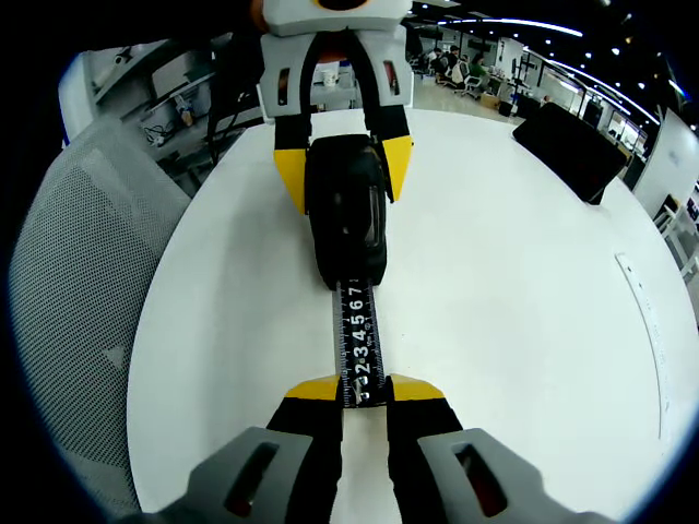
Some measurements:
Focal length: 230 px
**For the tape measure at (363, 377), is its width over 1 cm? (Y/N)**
Y

